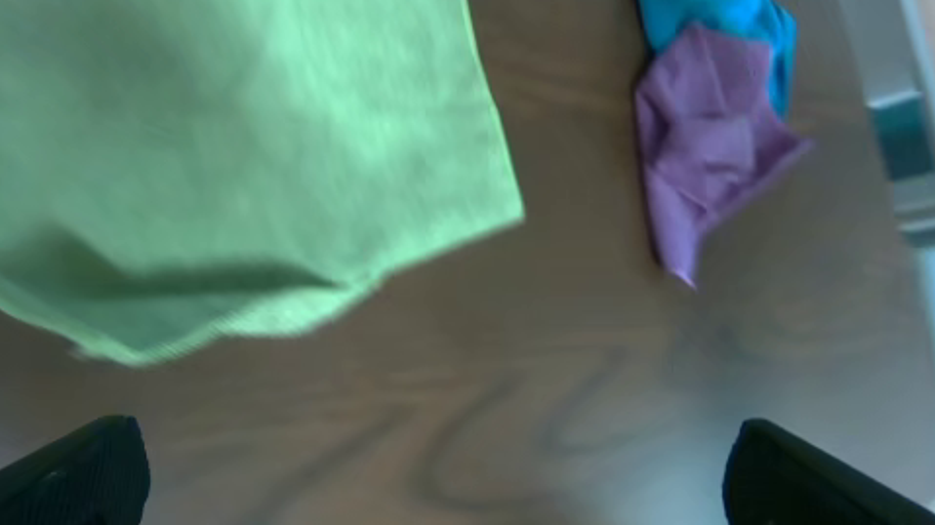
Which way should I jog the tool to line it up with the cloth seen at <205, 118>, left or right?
left
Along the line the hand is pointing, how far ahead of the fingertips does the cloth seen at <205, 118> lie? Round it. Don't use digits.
ten inches
